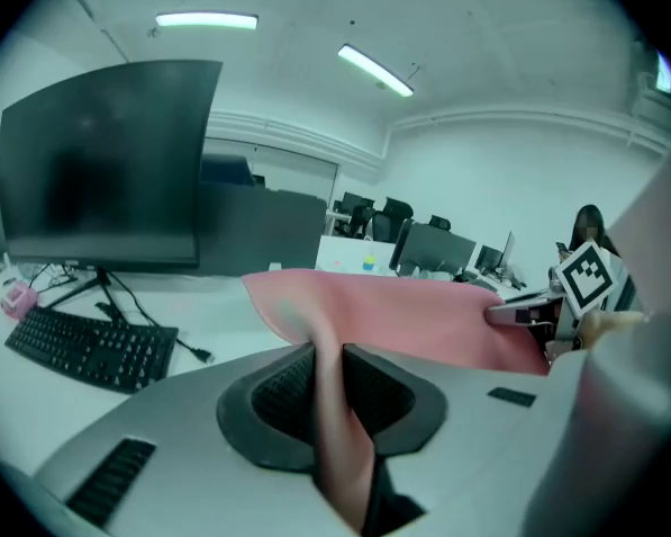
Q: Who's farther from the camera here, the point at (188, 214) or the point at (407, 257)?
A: the point at (407, 257)
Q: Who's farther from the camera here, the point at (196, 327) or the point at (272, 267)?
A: the point at (272, 267)
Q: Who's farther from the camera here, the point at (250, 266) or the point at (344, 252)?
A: the point at (344, 252)
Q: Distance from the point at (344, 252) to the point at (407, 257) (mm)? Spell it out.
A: three hundred thirty-two millimetres
